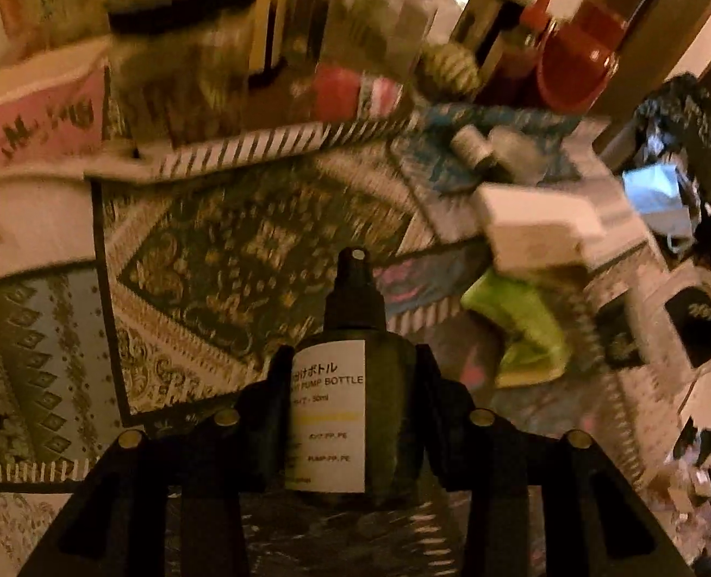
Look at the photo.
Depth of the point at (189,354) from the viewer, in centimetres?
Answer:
about 16.9 cm
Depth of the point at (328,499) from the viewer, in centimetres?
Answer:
about 7.6 cm
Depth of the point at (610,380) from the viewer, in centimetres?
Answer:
about 21.8 cm
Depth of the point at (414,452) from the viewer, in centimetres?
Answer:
about 8.5 cm
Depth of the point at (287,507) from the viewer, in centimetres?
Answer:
about 14.8 cm
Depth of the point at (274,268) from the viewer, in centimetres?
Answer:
about 20.0 cm
